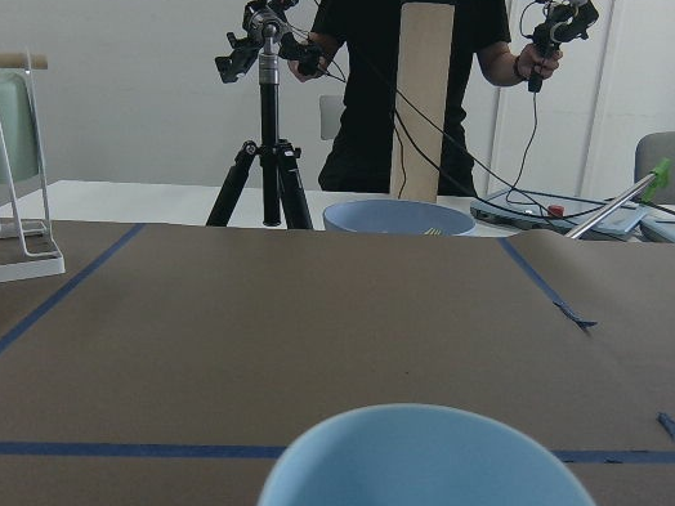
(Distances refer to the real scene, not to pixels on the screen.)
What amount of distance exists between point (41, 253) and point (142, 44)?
79.87 inches

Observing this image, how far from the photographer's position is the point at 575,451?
0.304m

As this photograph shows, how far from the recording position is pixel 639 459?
11.77 inches

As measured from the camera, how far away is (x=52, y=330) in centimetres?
41.7

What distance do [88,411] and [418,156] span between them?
0.988 metres

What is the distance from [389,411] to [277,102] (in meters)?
0.567

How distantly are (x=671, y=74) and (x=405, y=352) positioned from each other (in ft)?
8.520

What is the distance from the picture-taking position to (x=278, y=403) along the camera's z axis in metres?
0.340

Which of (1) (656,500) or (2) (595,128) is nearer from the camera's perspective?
(1) (656,500)

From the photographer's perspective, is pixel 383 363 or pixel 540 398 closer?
pixel 540 398

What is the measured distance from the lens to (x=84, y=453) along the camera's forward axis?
292 millimetres

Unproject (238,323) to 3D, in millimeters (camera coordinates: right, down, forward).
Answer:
(-71, 52, 438)

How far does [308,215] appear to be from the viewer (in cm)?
71.5

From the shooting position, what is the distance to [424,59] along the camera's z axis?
1190 millimetres

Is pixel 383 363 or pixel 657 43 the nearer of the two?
pixel 383 363

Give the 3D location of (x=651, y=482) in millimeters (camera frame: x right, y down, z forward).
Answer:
(153, 112, 282)

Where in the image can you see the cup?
(434, 502)

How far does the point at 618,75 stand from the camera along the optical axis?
246.4cm
